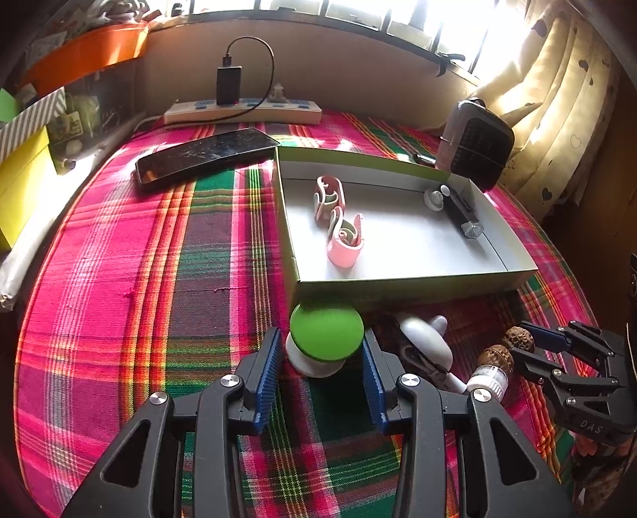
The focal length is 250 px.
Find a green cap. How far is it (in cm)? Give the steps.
Pixel: (328, 333)
Opposite edges: (290, 331), (363, 334)
Span in the image = sqrt((363 - 290)^2 + (334 - 331)^2) = 73 px
True span: about 3.2 cm
Depth = focal length * true span / span in the image = 250 * 3.2 / 73 = 11.0 cm
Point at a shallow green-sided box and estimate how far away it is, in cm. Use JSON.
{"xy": [414, 256], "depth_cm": 19.0}
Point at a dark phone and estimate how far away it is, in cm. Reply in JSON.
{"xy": [222, 152], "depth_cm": 22.3}
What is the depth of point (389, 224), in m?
0.21
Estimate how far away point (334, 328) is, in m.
0.11
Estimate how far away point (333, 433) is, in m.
0.10
